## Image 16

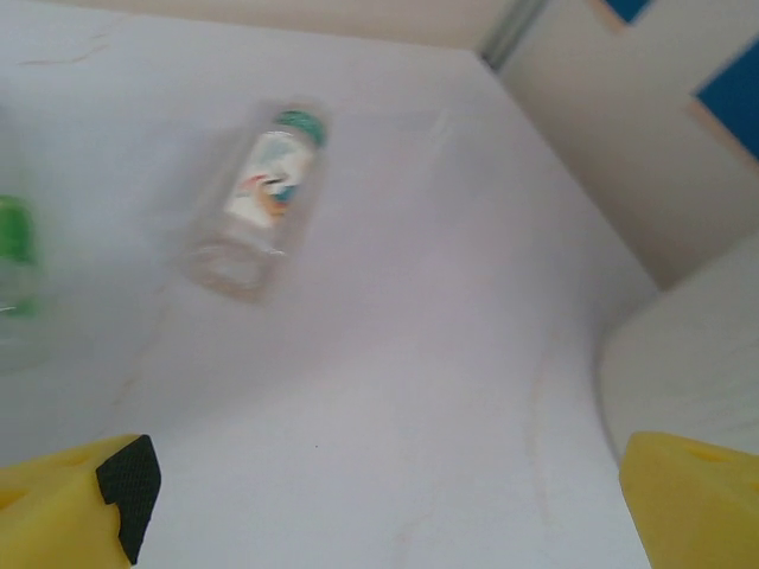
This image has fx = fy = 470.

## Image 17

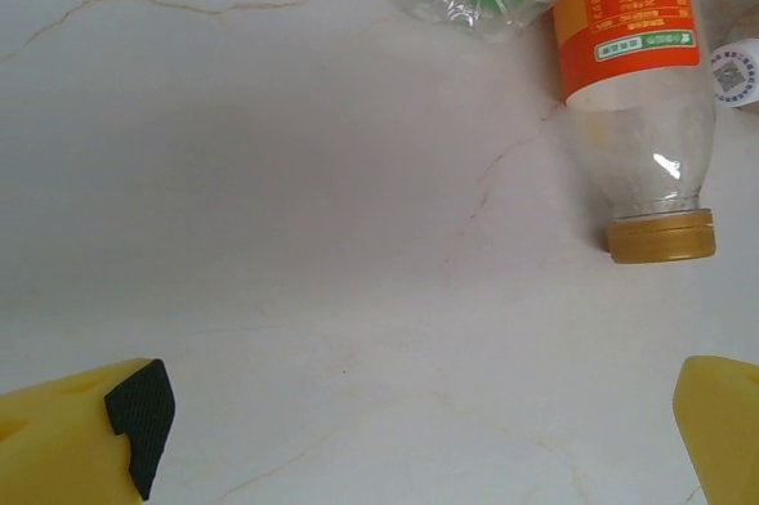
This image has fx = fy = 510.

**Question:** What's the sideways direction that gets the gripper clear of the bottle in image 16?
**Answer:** Right.

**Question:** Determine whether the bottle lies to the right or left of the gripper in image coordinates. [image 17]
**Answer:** Right.

